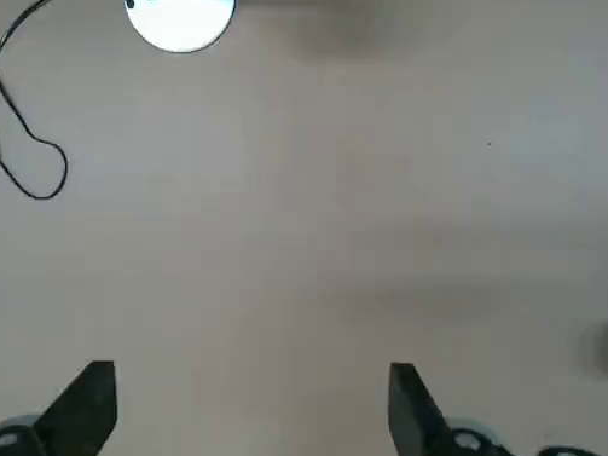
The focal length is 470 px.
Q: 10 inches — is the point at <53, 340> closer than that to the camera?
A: No.
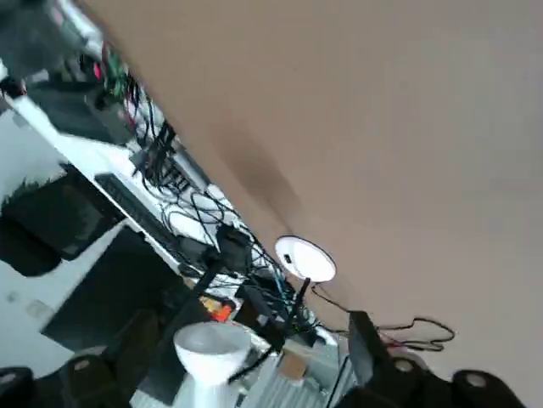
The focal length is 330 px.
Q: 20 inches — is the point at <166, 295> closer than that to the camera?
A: No.
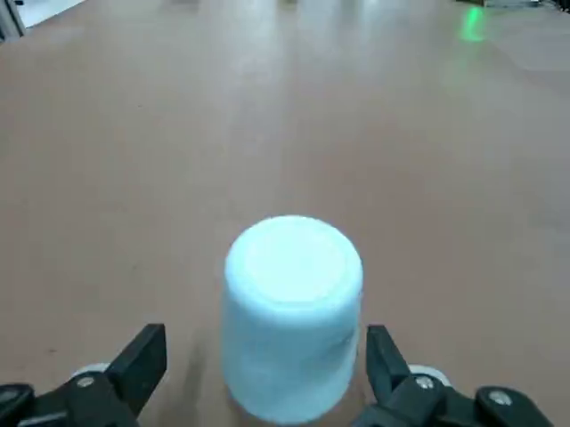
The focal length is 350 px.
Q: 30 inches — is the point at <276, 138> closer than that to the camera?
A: Yes.
